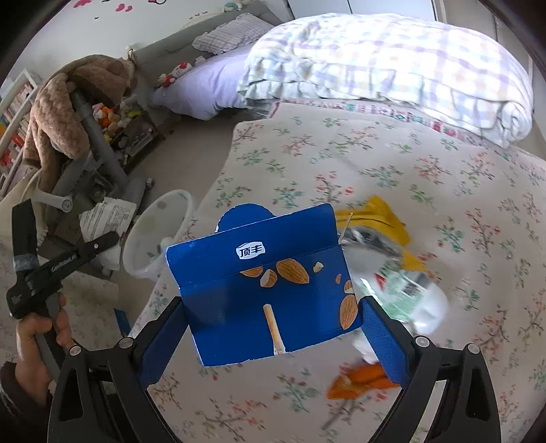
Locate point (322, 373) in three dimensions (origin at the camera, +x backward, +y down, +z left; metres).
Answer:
(-0.151, 0.116, -0.041)

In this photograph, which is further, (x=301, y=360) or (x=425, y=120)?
(x=425, y=120)

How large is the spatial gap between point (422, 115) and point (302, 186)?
25.6cm

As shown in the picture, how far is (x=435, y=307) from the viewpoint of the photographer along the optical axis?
12.3 centimetres

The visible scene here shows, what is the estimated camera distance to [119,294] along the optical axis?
2.376 feet

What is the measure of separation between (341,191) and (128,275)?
0.921 meters

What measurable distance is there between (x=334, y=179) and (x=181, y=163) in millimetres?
1065

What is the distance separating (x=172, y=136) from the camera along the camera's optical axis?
1369 millimetres

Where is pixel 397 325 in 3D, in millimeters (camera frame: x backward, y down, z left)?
(-76, 38, -54)

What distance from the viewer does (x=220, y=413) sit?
0.497 feet

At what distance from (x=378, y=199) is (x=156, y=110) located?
1.819 m

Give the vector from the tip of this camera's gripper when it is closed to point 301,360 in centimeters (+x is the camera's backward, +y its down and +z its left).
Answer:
(-3.4, 7.0, -2.2)

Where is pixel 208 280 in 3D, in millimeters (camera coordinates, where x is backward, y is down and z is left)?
(-110, 23, 36)

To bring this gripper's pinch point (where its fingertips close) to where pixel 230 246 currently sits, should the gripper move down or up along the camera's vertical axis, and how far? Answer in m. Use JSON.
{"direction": "up", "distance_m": 0.033}

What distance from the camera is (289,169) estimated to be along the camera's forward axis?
0.916 ft

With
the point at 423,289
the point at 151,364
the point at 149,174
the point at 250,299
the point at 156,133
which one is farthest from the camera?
the point at 156,133

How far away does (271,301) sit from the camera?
0.107 metres

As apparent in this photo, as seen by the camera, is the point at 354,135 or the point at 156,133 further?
the point at 156,133

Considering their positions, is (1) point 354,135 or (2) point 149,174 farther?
(2) point 149,174

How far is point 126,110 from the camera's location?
1.046 m

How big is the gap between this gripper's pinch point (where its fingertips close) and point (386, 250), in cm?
8.8

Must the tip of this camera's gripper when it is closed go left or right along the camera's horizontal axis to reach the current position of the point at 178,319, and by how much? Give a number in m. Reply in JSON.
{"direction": "left", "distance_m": 0.052}

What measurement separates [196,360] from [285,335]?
0.147m

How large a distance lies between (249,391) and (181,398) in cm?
8.9

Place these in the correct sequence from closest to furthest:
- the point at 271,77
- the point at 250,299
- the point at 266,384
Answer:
the point at 250,299
the point at 266,384
the point at 271,77

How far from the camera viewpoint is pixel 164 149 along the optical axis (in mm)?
1278

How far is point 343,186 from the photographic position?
0.776ft
